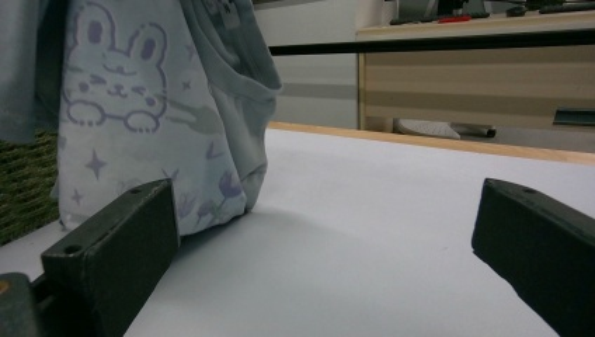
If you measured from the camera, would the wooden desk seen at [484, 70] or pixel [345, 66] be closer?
The wooden desk seen at [484, 70]
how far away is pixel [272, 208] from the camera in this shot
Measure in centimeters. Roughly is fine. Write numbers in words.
Thirty-four centimetres
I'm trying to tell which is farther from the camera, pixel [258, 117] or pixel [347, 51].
Pixel [347, 51]
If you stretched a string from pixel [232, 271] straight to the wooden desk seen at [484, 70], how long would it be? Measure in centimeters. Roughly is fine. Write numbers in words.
One hundred forty-one centimetres
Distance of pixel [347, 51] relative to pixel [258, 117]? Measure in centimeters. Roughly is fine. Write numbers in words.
One hundred centimetres
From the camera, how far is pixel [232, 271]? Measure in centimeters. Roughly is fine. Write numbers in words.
Twenty-five centimetres
